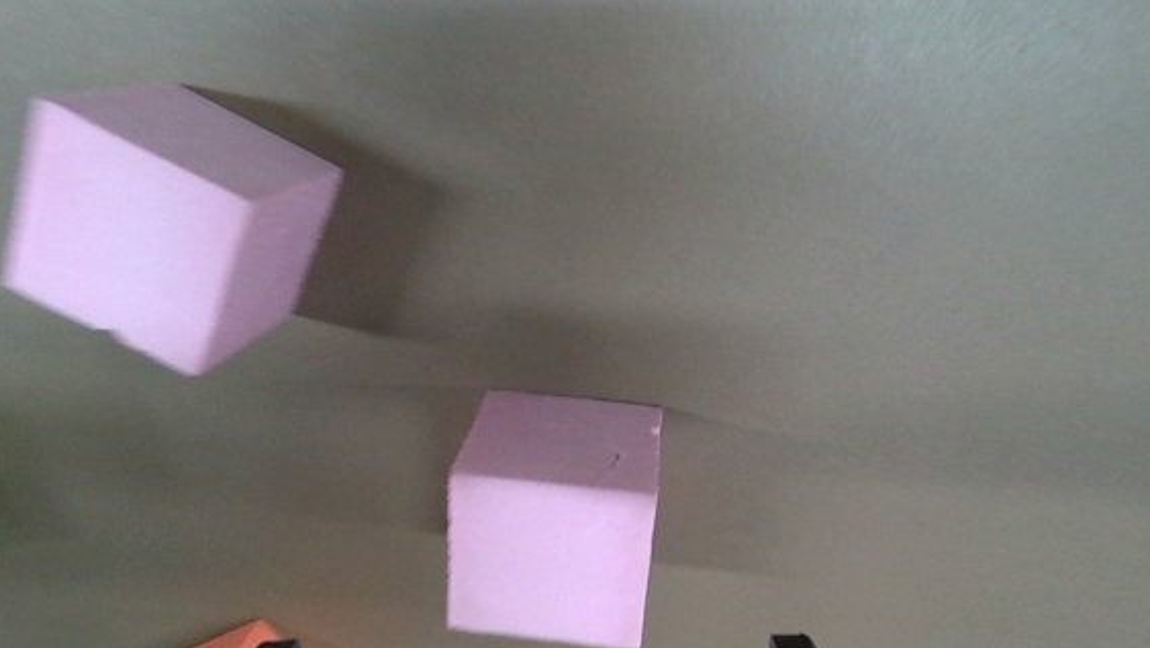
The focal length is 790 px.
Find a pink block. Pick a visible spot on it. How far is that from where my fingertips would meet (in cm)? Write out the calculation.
Where the fingertips would meet: pixel (539, 646), depth ≈ 16.4 cm
Pink block: pixel (170, 221), depth ≈ 22.4 cm
Ahead = object depth − fingertip depth = 22.4 − 16.4 = 6.0 cm
Right of the fingertips ≈ -10.9 cm
Down from the fingertips ≈ -9.9 cm
Straight-line distance = √(ahead² + right² + down²) = √(6.0² + (-10.9)² + (-9.9)²) = 15.9 cm
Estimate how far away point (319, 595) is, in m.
0.344
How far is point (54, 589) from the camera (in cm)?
36.4
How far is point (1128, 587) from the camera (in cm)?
28.8
